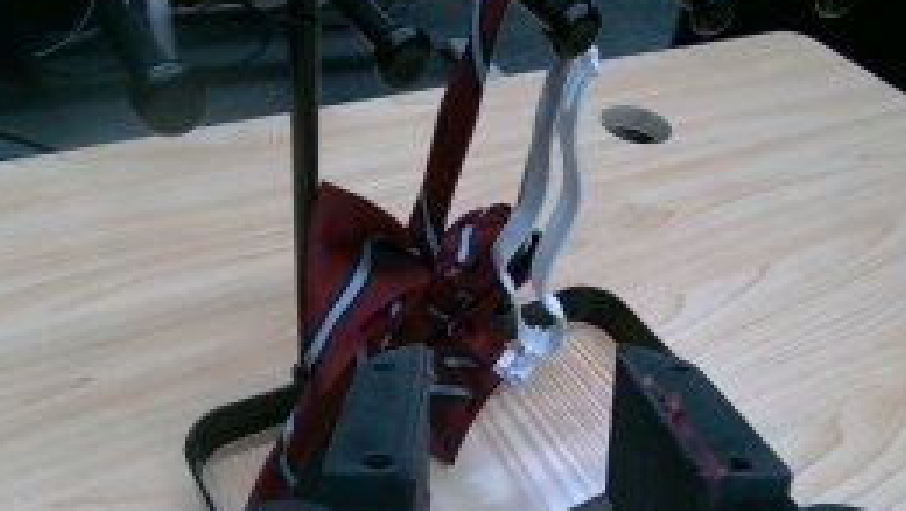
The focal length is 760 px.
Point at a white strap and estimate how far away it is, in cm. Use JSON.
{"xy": [557, 113], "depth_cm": 20.5}
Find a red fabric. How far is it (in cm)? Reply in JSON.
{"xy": [400, 288], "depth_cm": 23.3}
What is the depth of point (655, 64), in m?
0.582
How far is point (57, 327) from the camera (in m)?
0.339
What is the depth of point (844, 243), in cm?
44.9
